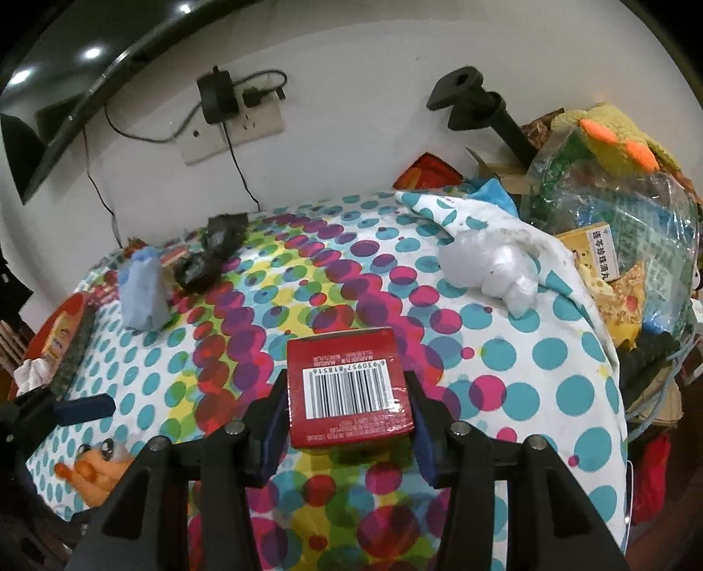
Measure the straight-line distance from the point at (249, 194) to the point at (294, 482).
A. 20.8cm
B. 38.6cm
C. 71.4cm
D. 11.3cm
B. 38.6cm
Given the point at (294, 482) and the point at (249, 194), return the one farther from the camera.
A. the point at (249, 194)
B. the point at (294, 482)
A. the point at (249, 194)
At what distance from the camera does the point at (422, 148) appear?
A. 31.2cm
B. 6.2cm
C. 18.2cm
D. 10.7cm
A. 31.2cm
How much farther away does the point at (298, 239) sit than the point at (552, 290)?
A. 21.4cm
B. 15.1cm
B. 15.1cm
Can you tell how far the point at (353, 475) is from the camera?
A. 37.1cm
B. 11.3cm
C. 20.5cm
D. 6.2cm
B. 11.3cm
How far is the point at (353, 475) located from the point at (422, 148)?
A. 176.0cm
B. 104.3cm
C. 36.6cm
D. 61.8cm
C. 36.6cm
Is the point at (382, 482) less than 5cm away from where the picture was taken?
A. Yes
B. No
B. No
